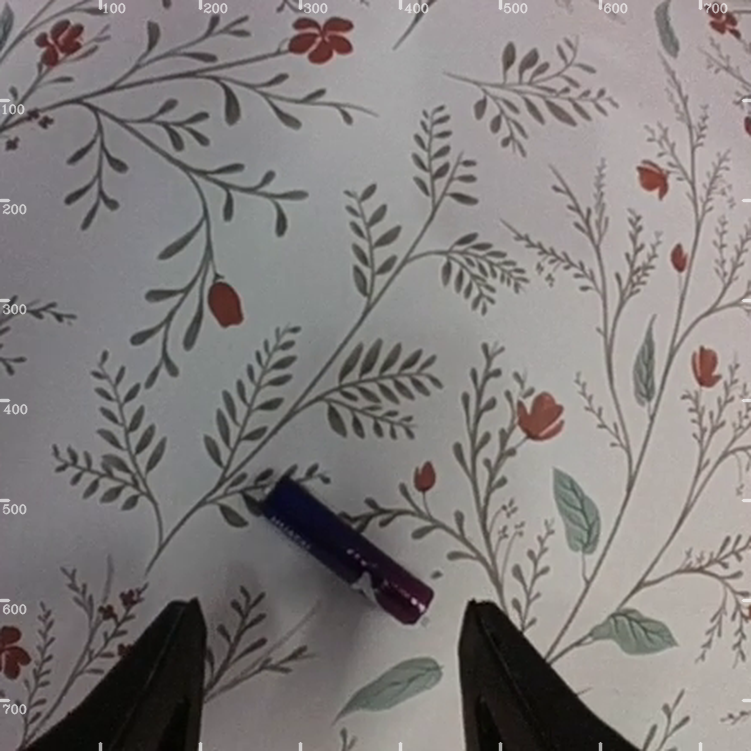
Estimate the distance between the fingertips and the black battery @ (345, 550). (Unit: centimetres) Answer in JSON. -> {"value_cm": 2.6}
